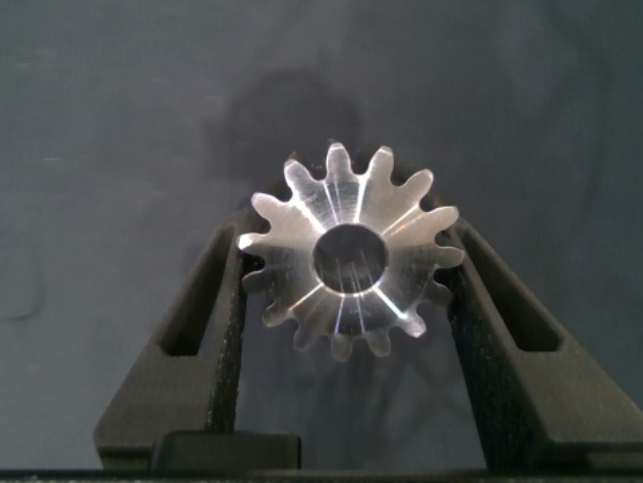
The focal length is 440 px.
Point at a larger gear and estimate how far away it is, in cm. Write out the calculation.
Pixel: (350, 293)
Endpoints: (336, 143), (362, 337)
Span in the image = sqrt((362 - 336)^2 + (337 - 143)^2) = 196 px
True span ≈ 4.4 cm
Depth = focal length * true span / span in the image = 440 * 4.4 / 196 = 9.9 cm
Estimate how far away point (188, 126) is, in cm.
16.9
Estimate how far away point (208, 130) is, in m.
0.170
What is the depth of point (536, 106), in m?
0.172
